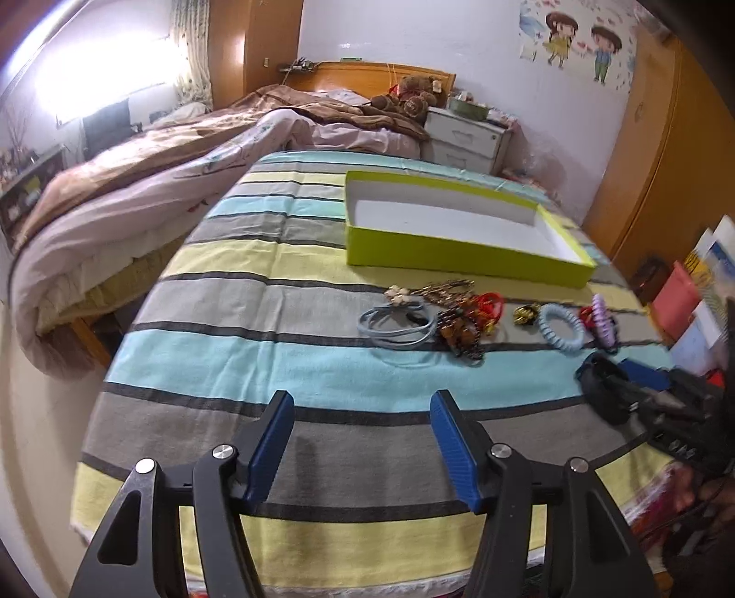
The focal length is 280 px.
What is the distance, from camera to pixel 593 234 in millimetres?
1015

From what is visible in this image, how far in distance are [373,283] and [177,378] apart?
154 millimetres

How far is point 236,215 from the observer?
26.3 centimetres

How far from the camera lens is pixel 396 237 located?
20.7 cm

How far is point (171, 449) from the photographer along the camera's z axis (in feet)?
0.358

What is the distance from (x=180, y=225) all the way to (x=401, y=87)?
146.6 cm

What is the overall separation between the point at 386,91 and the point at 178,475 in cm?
212.6

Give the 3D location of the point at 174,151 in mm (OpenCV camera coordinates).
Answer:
(-558, -501, 573)

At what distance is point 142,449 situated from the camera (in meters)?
0.104

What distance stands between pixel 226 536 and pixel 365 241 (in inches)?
7.91

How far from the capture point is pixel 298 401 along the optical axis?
143 mm

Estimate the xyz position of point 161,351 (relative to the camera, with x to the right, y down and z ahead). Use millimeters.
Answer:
(-130, 19, 146)

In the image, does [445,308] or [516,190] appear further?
[516,190]

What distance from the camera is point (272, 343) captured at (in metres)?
0.167

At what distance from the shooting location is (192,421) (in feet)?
0.401

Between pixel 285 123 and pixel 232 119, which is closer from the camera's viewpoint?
pixel 285 123

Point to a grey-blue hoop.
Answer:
(400, 338)

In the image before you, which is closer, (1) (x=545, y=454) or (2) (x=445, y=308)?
(1) (x=545, y=454)
